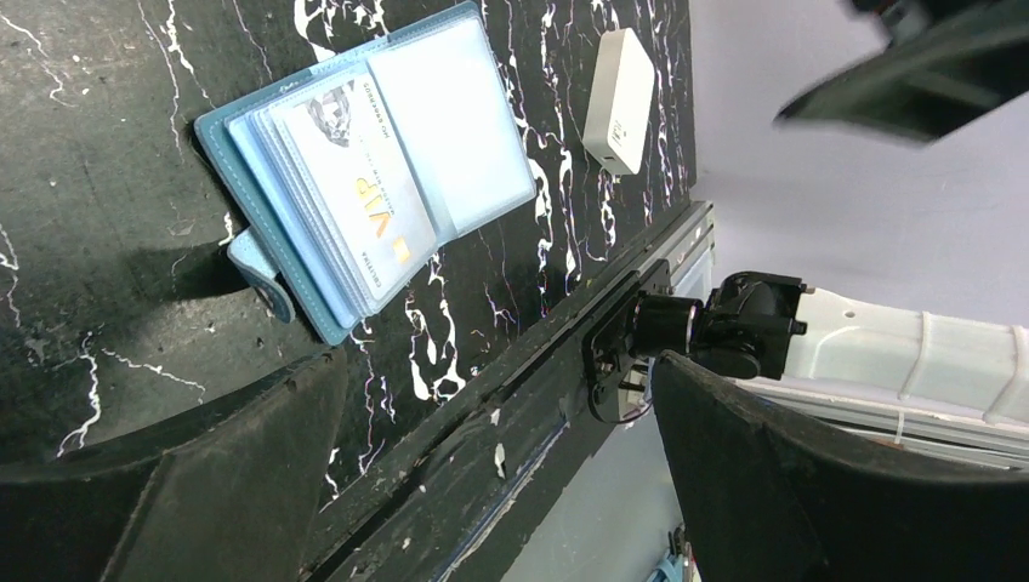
What's the end-to-end length of the white credit card (cm)? Just the number. Answer: 8.7
Depth of the white credit card from the viewer (cm)? Just the number. Answer: 21.2
